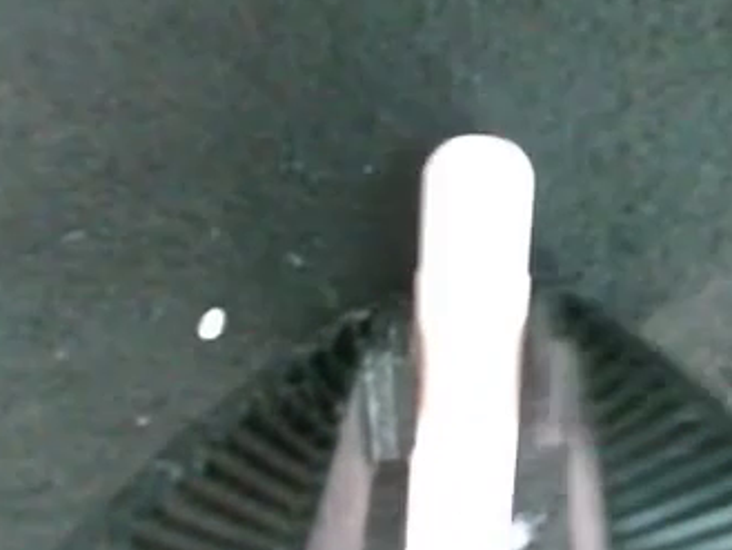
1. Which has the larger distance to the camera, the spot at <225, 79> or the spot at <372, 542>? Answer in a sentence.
The spot at <372, 542>, it's more distant.
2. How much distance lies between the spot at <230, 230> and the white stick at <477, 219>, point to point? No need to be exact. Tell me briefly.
Approximately 0.03 meters.
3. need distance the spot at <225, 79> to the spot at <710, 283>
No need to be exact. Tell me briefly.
Best guess: 0.06 meters.
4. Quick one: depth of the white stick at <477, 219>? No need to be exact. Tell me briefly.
Around 0.12 meters.
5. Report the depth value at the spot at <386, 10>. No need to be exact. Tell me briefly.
0.11 meters.
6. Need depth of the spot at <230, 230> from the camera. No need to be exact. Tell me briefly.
0.12 meters, roughly.
